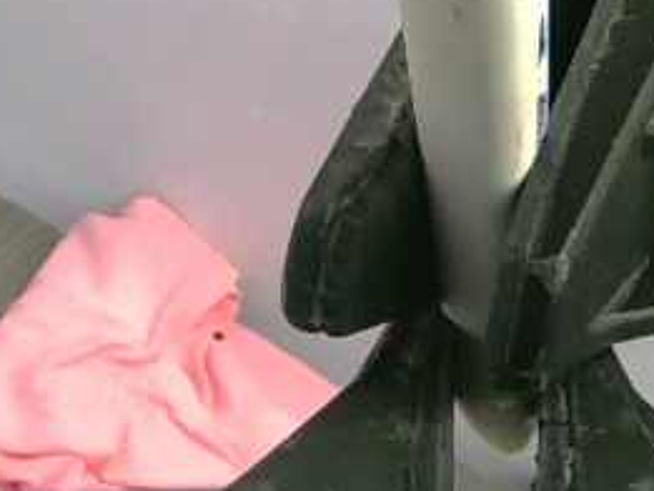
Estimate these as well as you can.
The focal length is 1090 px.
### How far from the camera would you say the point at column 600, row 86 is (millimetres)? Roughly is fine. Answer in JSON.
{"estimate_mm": 108}

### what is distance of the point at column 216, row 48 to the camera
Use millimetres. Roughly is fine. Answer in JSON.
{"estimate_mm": 716}

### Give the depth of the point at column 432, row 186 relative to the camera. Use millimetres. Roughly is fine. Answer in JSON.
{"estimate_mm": 103}

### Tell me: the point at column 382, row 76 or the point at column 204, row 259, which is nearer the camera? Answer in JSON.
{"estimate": "point at column 382, row 76"}

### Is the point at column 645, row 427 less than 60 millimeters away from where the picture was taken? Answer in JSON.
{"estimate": false}

